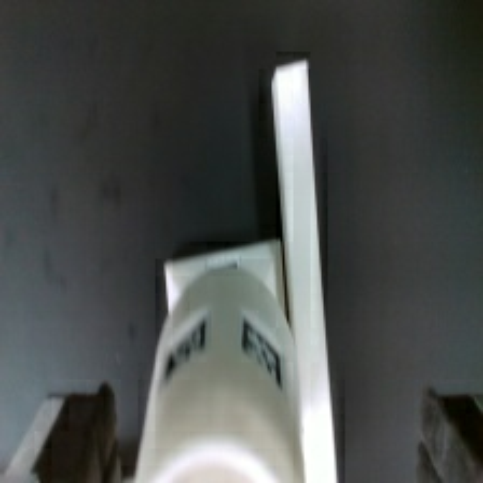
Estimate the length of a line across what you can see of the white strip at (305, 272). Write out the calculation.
Actual size ≈ 2.1 cm
Opposite edges: (287, 274), (320, 272)
Size in the image = √((320 − 287)² + (274 − 272)²) = 33 px
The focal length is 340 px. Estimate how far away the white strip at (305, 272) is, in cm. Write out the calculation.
Distance = focal length × actual size ÷ size in the image = 340 × 2.1 ÷ 33 = 21.6 cm
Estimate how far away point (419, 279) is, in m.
0.26
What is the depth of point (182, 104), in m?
0.25
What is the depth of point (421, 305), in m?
0.26
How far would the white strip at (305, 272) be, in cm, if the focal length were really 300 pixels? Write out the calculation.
Distance = focal length × actual size ÷ size in the image = 300 × 2.1 ÷ 33 = 19.1 cm
